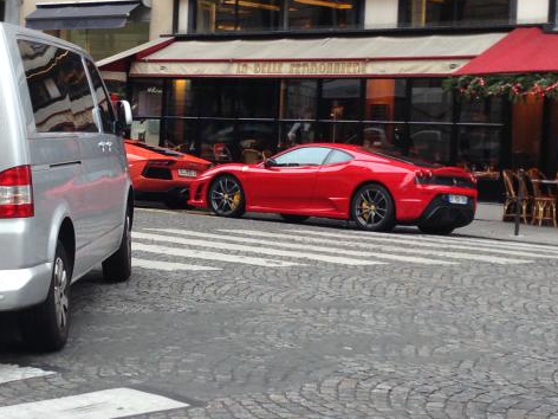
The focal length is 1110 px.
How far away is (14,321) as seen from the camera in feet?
24.7

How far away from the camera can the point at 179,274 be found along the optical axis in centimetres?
1004

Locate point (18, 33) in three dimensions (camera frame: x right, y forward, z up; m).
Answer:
(-1.52, 6.42, 1.02)

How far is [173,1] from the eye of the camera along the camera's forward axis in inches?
1021

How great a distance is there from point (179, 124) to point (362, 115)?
16.2ft

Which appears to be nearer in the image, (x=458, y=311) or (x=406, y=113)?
(x=458, y=311)

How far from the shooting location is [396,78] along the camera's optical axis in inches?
854

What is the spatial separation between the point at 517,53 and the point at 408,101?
2.89 meters

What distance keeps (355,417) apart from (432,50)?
1666 centimetres

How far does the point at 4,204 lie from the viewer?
19.4 feet

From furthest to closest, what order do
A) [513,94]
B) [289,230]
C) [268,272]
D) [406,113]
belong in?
[406,113]
[513,94]
[289,230]
[268,272]

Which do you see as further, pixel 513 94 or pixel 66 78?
pixel 513 94

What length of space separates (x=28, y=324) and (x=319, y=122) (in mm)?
17318

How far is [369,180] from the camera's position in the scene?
1611cm

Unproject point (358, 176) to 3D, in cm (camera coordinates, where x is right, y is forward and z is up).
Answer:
(116, 1615, 47)

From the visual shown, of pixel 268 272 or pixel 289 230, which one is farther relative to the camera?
pixel 289 230

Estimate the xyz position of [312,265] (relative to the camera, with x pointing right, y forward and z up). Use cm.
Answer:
(33, 1099, -55)

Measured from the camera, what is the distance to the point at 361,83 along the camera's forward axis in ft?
73.8

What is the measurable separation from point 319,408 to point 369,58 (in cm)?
1685

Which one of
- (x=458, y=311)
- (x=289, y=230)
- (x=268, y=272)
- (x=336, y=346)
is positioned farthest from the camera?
(x=289, y=230)

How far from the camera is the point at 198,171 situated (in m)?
19.3

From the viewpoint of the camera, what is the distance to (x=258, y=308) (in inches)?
327

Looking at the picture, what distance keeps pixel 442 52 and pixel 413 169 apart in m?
5.71
